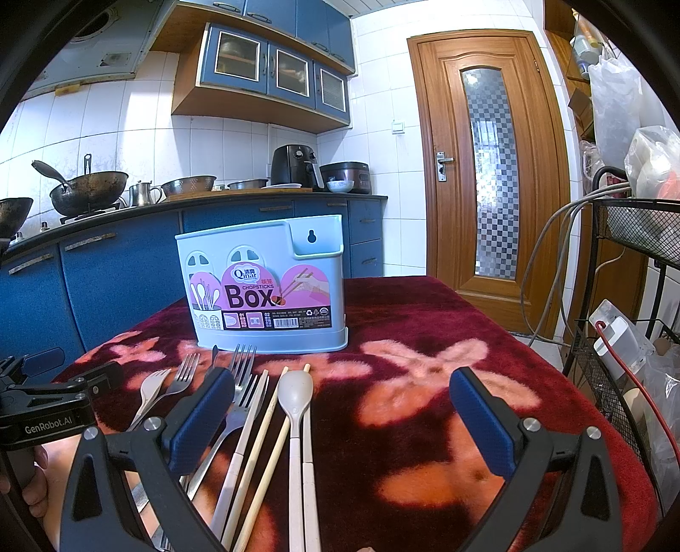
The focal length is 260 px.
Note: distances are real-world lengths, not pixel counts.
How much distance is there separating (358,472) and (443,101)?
172.7 centimetres

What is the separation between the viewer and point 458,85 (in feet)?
3.449

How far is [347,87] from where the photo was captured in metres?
1.417

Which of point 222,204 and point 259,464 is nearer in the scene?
point 259,464

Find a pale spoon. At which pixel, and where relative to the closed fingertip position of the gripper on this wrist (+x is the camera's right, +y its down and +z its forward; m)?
[296,392], offset (-0.034, 0.036, 0.052)

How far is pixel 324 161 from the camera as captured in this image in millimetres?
1745

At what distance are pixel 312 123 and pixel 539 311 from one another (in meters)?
1.828

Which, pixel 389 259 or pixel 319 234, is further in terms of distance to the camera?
pixel 389 259

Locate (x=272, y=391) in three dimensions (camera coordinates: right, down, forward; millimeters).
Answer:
(-56, 79, 199)

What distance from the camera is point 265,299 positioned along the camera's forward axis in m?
0.263

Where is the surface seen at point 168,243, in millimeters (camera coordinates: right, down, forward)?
(-488, -145, 608)

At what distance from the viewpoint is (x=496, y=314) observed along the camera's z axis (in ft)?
4.429

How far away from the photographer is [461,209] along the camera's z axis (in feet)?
4.348

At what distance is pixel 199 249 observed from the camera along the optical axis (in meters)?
0.253

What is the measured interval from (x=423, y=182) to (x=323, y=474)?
5.229 ft

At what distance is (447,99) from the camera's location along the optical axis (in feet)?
3.696

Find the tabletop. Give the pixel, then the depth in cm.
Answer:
(425, 314), 35.6 cm

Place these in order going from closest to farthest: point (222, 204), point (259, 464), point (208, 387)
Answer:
point (208, 387) → point (259, 464) → point (222, 204)

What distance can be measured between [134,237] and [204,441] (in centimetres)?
70.0
